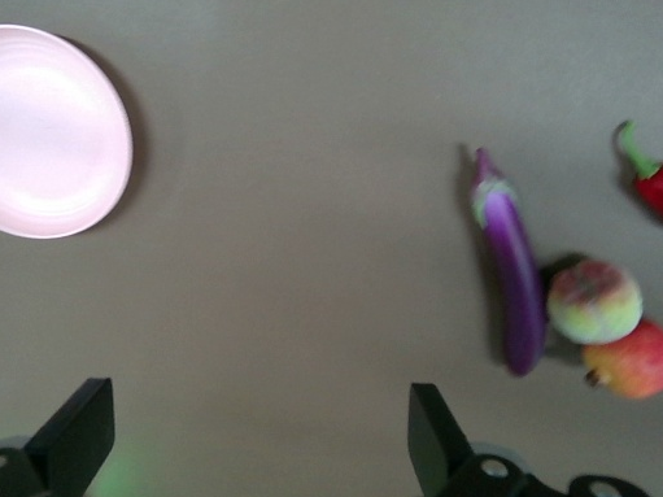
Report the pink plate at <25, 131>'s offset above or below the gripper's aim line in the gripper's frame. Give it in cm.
12.0 up
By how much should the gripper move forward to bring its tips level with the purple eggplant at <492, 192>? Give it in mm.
292
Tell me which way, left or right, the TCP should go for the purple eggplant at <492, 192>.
right
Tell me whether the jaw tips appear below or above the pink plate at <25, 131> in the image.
below
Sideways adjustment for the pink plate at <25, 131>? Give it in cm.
24.6 to the left
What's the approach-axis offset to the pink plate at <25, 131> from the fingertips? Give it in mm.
325
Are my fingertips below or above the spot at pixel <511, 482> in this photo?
above
